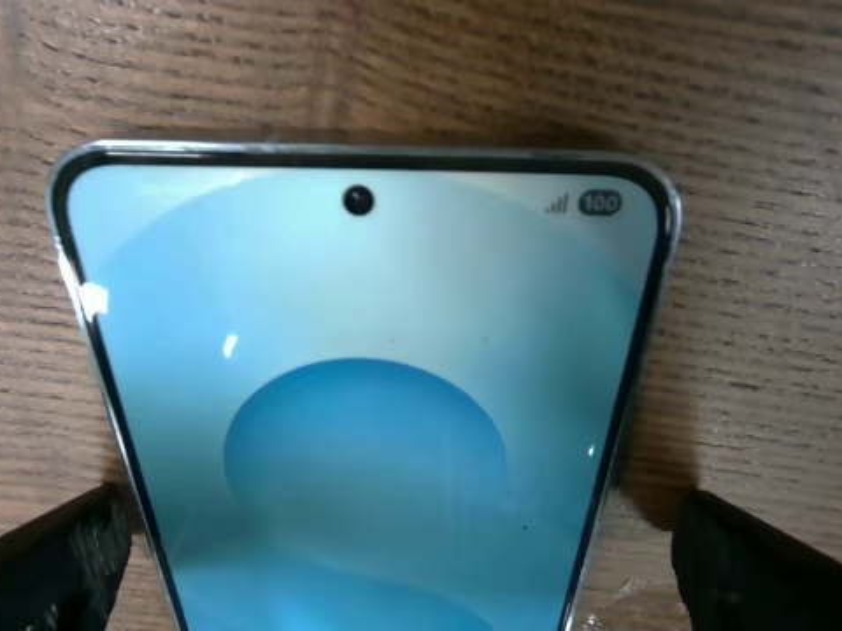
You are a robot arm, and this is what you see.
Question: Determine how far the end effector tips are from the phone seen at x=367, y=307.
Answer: About 1.7 in.

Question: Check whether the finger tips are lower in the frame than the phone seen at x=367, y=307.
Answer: Yes.

